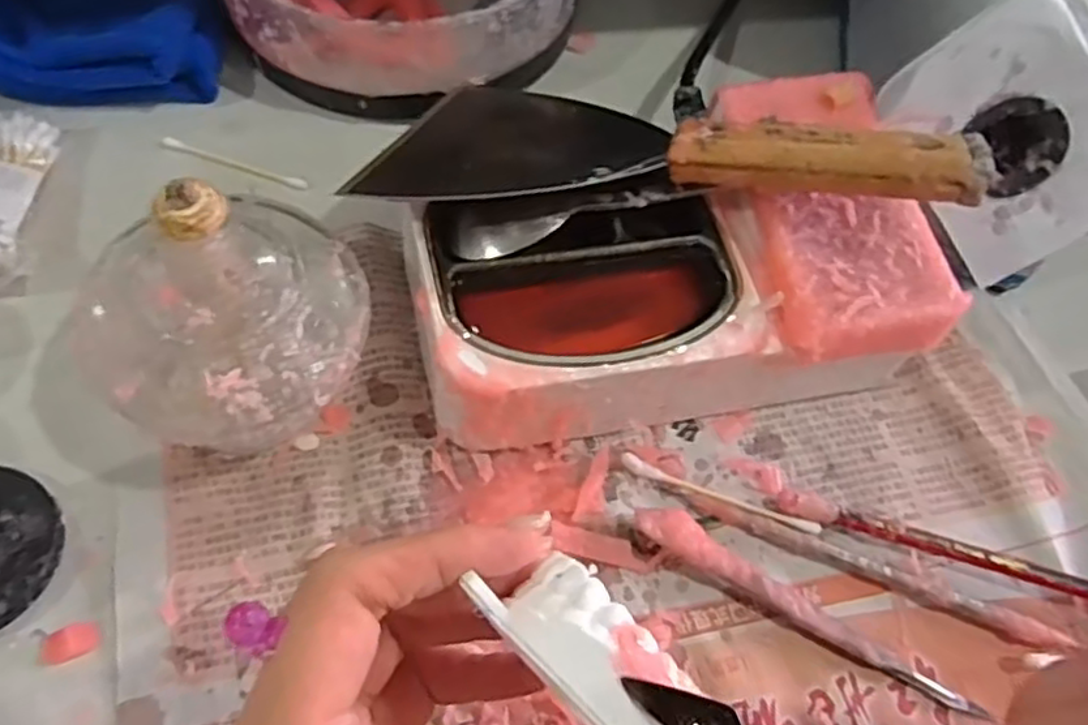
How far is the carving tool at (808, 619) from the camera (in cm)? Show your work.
Edge pixels: (647, 510), (979, 719)
Real size across the line of sight ≈ 13.8 cm
Apparent size = √((979 - 647)² + (719 - 510)²) = 392 px
Focal length ≈ 800 px
Distance from the camera = focal length · real size / apparent size = 800 · 13.8 / 392 = 28.2 cm
